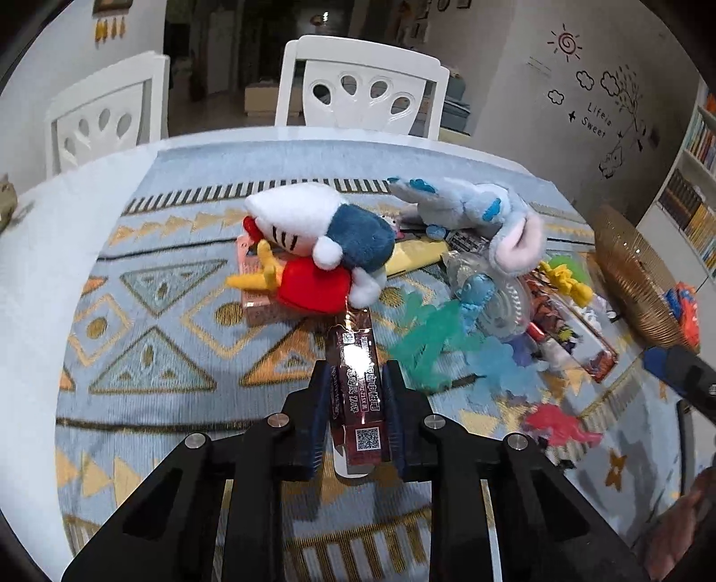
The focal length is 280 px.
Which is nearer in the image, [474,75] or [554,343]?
[554,343]

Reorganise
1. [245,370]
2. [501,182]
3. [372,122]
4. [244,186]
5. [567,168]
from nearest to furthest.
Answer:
[245,370] → [244,186] → [501,182] → [372,122] → [567,168]

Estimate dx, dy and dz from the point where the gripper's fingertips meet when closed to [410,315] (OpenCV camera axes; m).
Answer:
(0.034, -0.025, 0.036)

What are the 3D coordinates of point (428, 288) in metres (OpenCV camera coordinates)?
(0.050, -0.007, 0.184)

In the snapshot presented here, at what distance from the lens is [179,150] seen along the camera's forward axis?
252mm

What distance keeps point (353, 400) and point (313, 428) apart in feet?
0.110

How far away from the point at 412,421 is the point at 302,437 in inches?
1.36

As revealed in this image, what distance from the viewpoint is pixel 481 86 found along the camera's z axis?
53.08 inches

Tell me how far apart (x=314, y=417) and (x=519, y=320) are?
0.402ft

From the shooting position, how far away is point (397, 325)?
16.1 cm

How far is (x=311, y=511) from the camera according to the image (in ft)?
0.303

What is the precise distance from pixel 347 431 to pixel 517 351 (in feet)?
0.379

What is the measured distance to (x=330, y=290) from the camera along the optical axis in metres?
0.129

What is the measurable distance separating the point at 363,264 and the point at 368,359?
0.045 metres

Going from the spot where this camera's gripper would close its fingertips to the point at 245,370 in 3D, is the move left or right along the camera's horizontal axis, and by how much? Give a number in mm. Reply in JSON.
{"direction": "left", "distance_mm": 55}

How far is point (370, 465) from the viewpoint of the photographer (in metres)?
0.105

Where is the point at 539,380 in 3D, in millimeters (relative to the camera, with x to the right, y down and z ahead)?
(125, 55, 152)

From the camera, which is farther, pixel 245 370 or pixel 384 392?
pixel 245 370

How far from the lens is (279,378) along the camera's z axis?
12.9cm

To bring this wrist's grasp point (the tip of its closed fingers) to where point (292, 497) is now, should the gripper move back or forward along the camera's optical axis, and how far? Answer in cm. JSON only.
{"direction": "back", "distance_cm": 3.6}

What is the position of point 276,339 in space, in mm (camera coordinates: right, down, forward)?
(-42, 21, 142)

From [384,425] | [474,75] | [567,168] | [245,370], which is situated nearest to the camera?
[384,425]

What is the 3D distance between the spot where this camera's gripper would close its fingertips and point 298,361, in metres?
0.029

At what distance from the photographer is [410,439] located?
0.238 ft

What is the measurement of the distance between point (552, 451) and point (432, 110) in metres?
0.648

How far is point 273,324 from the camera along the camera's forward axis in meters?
0.147

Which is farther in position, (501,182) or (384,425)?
(501,182)
